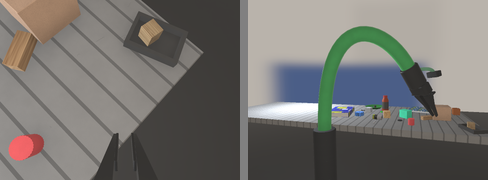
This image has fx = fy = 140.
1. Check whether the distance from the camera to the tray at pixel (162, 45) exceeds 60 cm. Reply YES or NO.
NO.
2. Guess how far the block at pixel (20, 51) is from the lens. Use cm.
21.0 cm.
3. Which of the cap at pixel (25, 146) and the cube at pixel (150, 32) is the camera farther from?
The cube.
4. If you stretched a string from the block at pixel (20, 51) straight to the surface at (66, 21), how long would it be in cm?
8.6 cm.
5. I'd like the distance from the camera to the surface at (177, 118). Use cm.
104.8 cm.
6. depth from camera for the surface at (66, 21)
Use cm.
23.7 cm.
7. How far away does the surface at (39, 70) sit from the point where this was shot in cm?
22.5 cm.
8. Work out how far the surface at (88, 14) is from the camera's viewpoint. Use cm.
25.6 cm.
